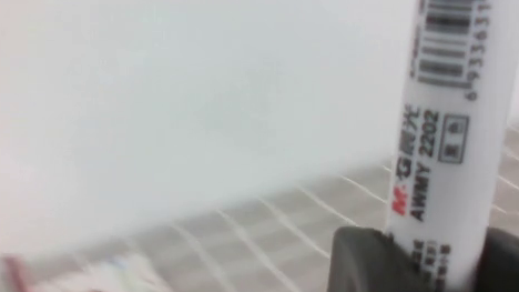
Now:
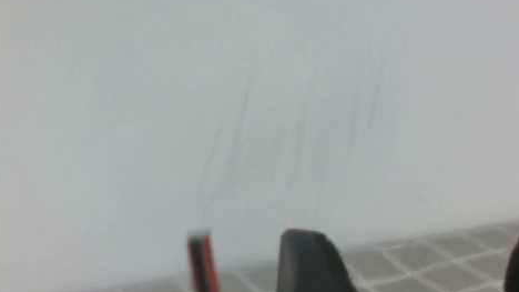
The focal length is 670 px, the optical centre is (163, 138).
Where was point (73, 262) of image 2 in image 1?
[29, 237]
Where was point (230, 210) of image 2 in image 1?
[156, 180]
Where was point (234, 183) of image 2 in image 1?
[155, 159]
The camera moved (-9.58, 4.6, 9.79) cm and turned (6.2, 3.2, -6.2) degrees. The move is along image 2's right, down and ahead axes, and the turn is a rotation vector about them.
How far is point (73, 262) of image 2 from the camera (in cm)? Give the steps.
Same point in image 1: (29, 237)
Lens distortion: small
Without the rotation = (29, 237) rotated by (-6.2, -3.2, 6.2) degrees = (-28, 297)
Parallax in x = -28 − 73 = -101 px
Pixels from centre = -28 − 163 = -191 px
Depth = (focal length × move right − pixels from centre × move ahead) ÷ parallax = (670 × (-9.58) − (-191) × 9.79) ÷ (-101) = (-6418.6 − (-1869.89)) ÷ (-101) = -4548.71 ÷ (-101) = 45.0 cm
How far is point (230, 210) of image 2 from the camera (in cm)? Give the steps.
Same point in image 1: (156, 180)
Lens distortion: small
Without the rotation = (156, 180) rotated by (-6.2, -3.2, 6.2) degrees = (110, 251)
Parallax in x = 110 − 230 = -120 px
Pixels from centre = 110 − 163 = -53 px
Depth = (focal length × move right − pixels from centre × move ahead) ÷ parallax = (670 × (-9.58) − (-53) × 9.79) ÷ (-120) = (-6418.6 − (-518.87)) ÷ (-120) = -5899.73 ÷ (-120) = 49.2 cm
